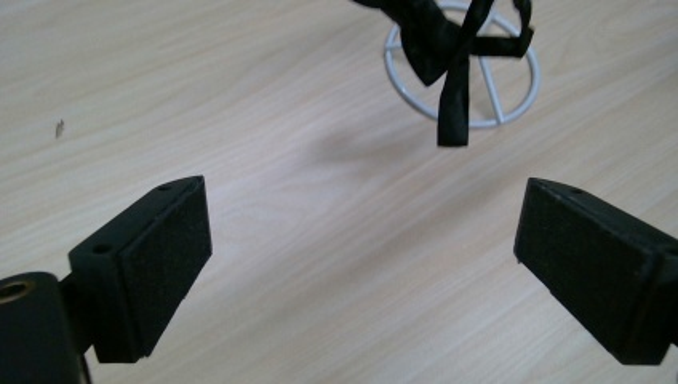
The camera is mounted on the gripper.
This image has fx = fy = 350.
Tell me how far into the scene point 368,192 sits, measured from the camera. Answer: 25.9 cm
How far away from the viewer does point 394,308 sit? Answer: 23.0 cm
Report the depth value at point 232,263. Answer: 23.3 cm
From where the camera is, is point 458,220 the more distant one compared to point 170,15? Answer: Nope
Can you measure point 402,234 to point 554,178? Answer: 13.6 cm
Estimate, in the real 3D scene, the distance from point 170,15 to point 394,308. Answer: 31.0 cm
